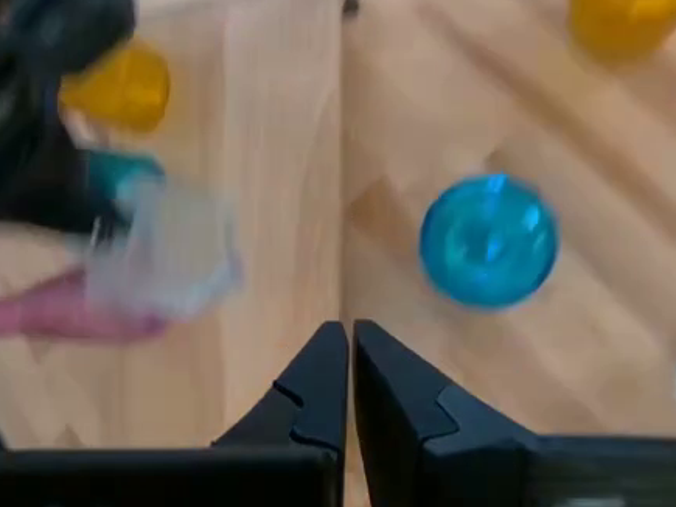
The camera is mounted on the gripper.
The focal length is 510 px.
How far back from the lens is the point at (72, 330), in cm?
Approximately 32.4 cm
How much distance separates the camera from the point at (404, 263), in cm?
Approximately 36.8 cm
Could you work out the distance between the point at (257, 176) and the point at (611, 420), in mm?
Approximately 278 mm
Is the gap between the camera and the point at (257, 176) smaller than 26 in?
Yes
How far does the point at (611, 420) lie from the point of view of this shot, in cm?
Approximately 32.6 cm
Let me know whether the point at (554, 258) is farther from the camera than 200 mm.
Yes
